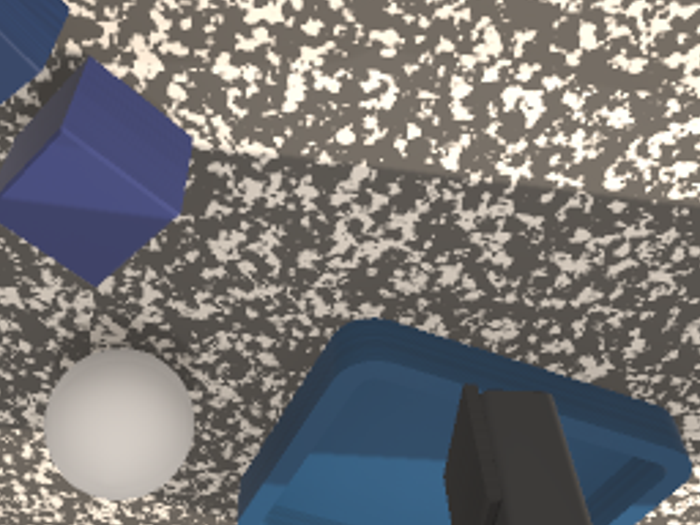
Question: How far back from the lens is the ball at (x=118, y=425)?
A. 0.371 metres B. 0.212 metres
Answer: B.

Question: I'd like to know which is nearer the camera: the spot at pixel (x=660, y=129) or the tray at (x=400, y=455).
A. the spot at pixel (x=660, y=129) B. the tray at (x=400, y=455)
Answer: A.

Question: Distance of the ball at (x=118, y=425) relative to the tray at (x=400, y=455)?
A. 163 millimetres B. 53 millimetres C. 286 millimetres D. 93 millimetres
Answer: D.

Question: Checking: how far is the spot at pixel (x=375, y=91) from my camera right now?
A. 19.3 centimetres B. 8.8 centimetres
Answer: A.

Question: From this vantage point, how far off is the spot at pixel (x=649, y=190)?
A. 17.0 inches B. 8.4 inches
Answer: B.

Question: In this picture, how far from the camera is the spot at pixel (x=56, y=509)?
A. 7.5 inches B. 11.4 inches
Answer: B.

